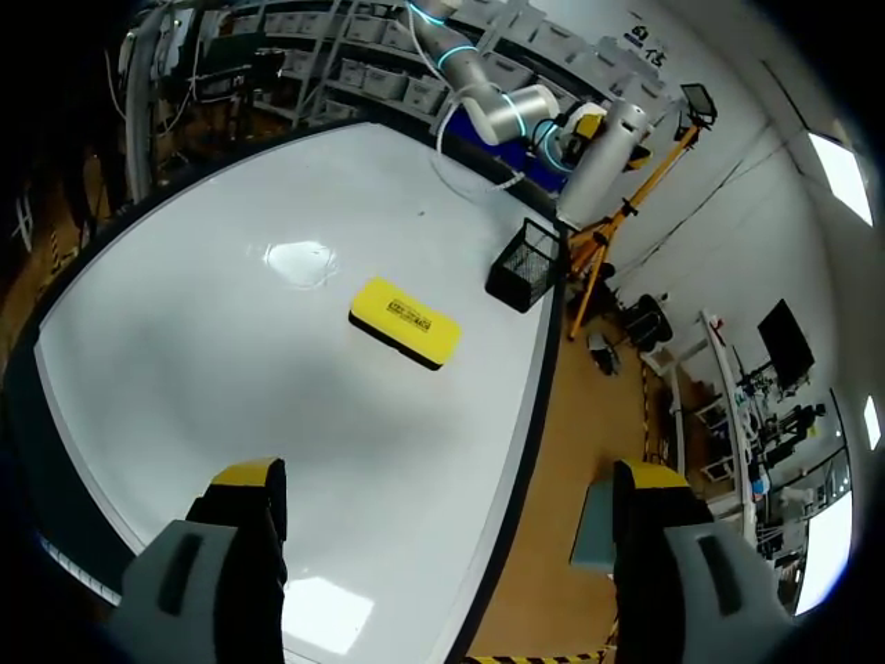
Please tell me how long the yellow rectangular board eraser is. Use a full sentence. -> Measured along its longest side, the yellow rectangular board eraser is about 10.9 cm.
